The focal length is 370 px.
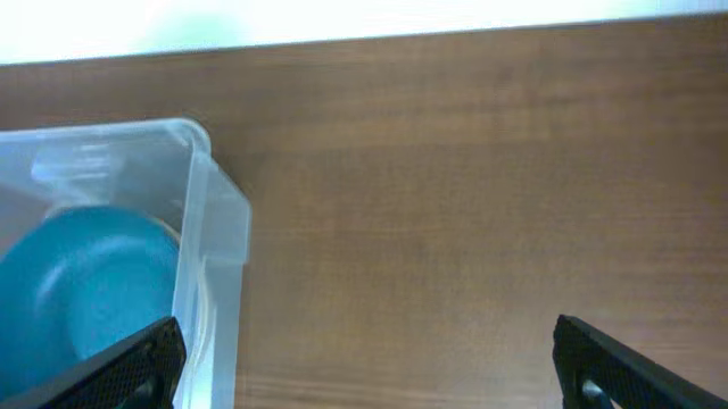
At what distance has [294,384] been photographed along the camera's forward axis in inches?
13.44

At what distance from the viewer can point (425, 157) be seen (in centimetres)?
39.6

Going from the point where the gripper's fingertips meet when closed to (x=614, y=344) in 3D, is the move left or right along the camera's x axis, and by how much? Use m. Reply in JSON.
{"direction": "right", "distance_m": 0.053}

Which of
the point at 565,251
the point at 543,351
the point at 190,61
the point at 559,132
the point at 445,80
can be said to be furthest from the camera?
the point at 190,61

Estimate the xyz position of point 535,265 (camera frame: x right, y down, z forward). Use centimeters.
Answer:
(16.6, 5.9, 35.0)

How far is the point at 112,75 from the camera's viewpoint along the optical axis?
0.479m

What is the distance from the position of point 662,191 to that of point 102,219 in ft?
1.745

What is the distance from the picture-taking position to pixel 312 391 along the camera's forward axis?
338 millimetres

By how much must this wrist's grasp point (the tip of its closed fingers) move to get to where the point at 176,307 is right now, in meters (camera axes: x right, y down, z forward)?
(-0.118, 0.032, 0.141)

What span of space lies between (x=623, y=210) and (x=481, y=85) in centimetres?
19.3

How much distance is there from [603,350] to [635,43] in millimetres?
472

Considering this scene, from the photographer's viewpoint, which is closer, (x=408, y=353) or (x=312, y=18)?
(x=408, y=353)

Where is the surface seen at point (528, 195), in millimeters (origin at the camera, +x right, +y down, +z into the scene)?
(169, -7, 371)

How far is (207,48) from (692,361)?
1.997 feet

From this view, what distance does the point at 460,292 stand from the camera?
350 mm

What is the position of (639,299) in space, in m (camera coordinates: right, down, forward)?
(0.253, 0.087, 0.331)

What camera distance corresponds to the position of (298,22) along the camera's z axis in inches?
17.21

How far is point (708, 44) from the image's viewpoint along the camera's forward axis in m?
0.399

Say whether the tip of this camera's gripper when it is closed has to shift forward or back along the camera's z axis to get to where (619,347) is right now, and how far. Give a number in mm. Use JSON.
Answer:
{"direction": "back", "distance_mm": 20}

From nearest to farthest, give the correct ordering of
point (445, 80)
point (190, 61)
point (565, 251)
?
point (565, 251) → point (445, 80) → point (190, 61)

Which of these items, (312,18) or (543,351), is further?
(312,18)

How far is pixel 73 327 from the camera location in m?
0.353

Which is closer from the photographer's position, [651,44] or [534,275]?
[534,275]

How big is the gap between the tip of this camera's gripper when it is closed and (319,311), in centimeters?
27.6

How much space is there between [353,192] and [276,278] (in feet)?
0.388

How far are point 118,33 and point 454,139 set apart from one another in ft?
1.408

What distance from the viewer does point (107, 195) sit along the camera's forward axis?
0.375 m
